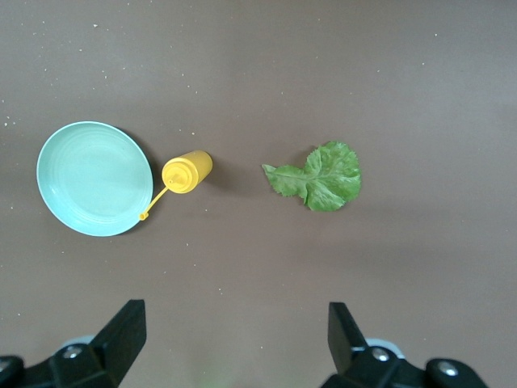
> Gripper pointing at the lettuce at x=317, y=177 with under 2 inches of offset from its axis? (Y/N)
N.
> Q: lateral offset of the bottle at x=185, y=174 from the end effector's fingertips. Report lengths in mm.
Roughly 82 millimetres to the left.
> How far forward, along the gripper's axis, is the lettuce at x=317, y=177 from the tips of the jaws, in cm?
37.8 centimetres ahead.
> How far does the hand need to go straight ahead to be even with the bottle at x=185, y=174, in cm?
About 24.1 centimetres along the axis.
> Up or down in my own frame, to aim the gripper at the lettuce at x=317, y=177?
Go up.
